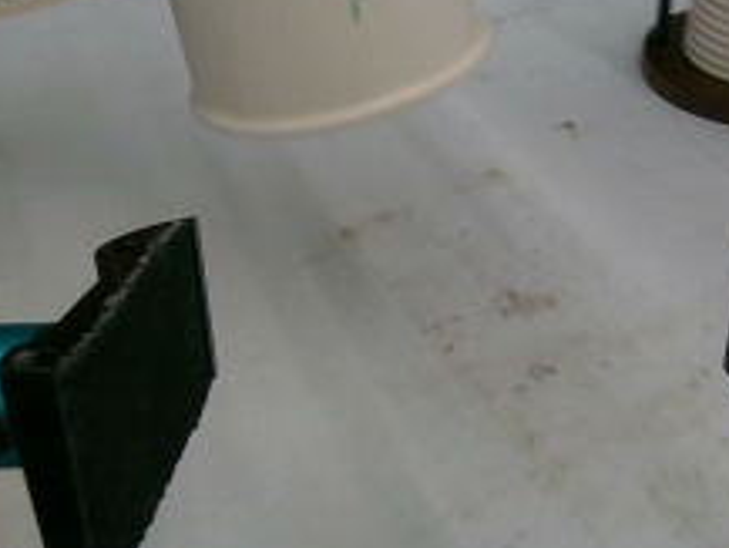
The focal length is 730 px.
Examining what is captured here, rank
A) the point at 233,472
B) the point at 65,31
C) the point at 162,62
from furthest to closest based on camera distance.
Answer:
1. the point at 65,31
2. the point at 162,62
3. the point at 233,472

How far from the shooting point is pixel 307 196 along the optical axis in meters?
0.307

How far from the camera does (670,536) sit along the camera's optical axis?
0.598ft

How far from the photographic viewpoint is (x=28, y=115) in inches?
14.97

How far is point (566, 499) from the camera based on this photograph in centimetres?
19.4

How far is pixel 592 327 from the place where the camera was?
9.36 inches

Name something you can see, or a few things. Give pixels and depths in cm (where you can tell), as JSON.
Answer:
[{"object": "tilted cup", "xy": [314, 8]}, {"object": "stained mat", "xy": [508, 405], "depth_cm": 21.9}]

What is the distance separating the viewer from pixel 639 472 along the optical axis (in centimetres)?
19.7

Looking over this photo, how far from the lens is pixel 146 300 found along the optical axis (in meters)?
0.090

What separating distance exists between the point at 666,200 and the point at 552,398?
112mm

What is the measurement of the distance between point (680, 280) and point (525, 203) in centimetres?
6.9

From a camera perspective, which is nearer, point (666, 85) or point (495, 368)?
point (495, 368)

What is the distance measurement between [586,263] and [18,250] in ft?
0.728

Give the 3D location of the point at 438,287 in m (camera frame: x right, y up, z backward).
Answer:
(0.027, -0.005, -0.260)

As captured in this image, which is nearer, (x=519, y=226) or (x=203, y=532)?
(x=203, y=532)

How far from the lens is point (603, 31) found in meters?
0.393

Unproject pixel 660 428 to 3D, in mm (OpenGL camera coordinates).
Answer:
(87, -45, -207)

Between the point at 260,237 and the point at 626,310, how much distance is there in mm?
141
